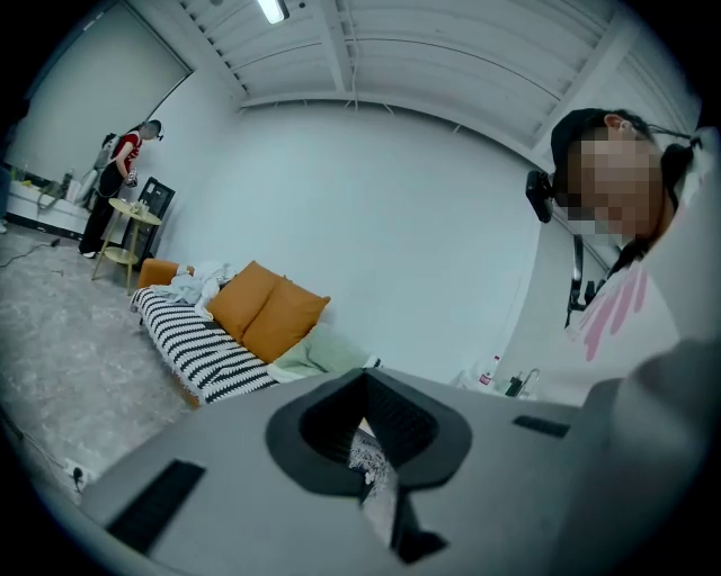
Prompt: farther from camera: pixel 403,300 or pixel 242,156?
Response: pixel 242,156

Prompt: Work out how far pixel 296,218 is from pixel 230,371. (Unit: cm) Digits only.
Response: 111.9

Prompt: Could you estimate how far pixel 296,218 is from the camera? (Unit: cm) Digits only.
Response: 122.1

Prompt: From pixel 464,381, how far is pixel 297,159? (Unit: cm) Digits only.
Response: 223.6

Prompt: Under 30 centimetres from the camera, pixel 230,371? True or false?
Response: false

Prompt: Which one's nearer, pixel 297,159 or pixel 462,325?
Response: pixel 462,325

